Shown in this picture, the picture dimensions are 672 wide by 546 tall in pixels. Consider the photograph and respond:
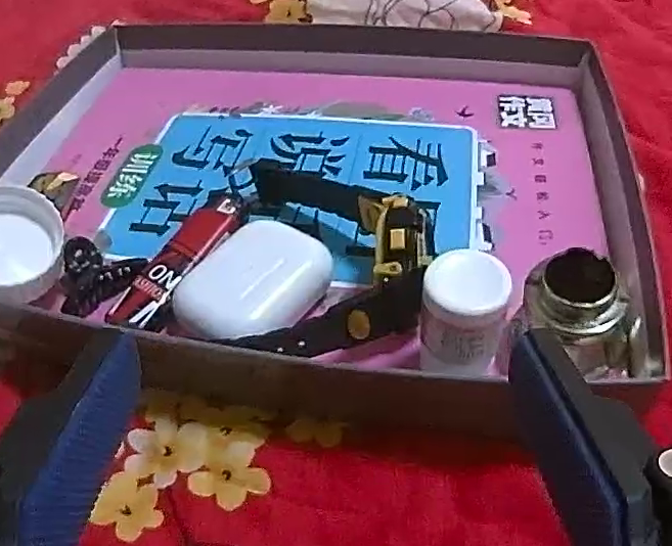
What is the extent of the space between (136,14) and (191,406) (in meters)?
0.331

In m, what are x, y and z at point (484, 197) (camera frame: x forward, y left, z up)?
(0.278, -0.067, 0.033)

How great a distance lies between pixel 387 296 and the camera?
0.673ft

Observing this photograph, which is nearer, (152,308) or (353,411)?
(353,411)

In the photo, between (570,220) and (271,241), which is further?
(570,220)

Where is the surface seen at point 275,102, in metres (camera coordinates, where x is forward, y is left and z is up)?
(0.342, 0.034, 0.094)

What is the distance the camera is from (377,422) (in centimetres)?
21.0

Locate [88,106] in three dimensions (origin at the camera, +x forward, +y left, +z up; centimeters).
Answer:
(35.2, 15.1, 9.7)

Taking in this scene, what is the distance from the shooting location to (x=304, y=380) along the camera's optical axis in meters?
0.196

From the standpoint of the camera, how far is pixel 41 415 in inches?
3.48

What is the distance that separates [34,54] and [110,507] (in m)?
0.343

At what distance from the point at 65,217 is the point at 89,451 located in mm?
216

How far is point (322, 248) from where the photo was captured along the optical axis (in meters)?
0.238

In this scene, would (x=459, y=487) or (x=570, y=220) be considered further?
(x=570, y=220)

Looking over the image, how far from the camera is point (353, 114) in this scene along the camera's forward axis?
0.330 meters

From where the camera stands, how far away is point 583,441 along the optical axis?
87 mm

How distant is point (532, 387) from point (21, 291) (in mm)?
190

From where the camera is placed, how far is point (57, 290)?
25.0 centimetres

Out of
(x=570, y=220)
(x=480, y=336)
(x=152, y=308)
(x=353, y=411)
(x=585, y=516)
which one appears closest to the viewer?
(x=585, y=516)

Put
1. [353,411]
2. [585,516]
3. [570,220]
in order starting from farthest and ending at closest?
[570,220]
[353,411]
[585,516]

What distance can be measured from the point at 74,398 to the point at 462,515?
138mm

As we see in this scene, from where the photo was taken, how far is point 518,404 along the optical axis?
0.112m

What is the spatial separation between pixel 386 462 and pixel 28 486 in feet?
0.480
